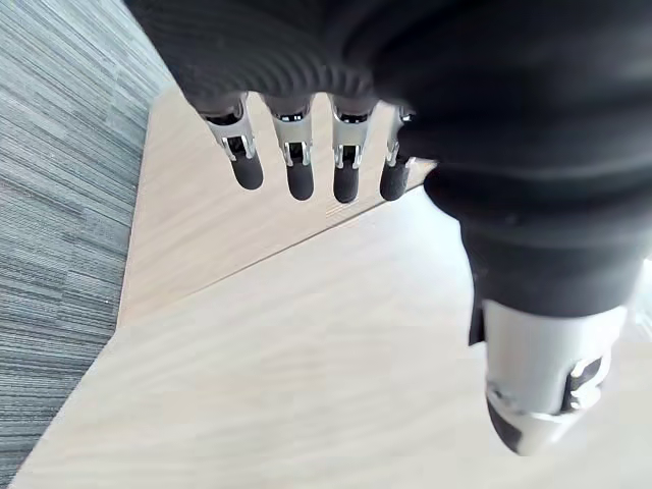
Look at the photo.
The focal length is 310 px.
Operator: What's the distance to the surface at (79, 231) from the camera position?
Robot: 0.729 meters
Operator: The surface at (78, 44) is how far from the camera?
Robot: 0.954 meters
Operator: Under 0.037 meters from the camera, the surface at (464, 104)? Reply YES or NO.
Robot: NO
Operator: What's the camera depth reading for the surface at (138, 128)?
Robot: 1.034 meters
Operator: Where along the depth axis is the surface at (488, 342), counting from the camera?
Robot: 0.078 meters
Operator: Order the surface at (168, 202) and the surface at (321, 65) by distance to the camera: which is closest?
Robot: The surface at (321, 65)
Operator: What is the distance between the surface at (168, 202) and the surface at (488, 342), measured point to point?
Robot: 0.852 meters
